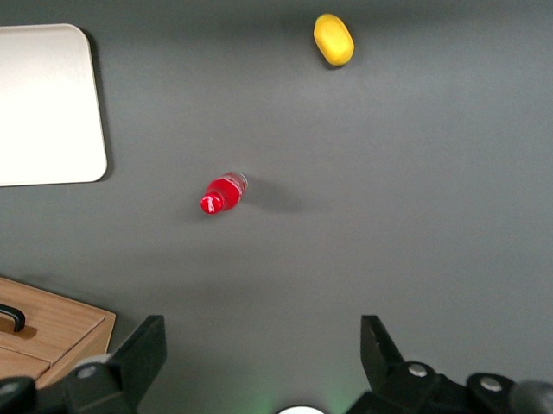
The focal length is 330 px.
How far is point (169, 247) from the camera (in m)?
0.647
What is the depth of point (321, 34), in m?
0.541
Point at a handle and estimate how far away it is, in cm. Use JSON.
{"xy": [15, 314], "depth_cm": 53.1}
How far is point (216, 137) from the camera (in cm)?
60.7
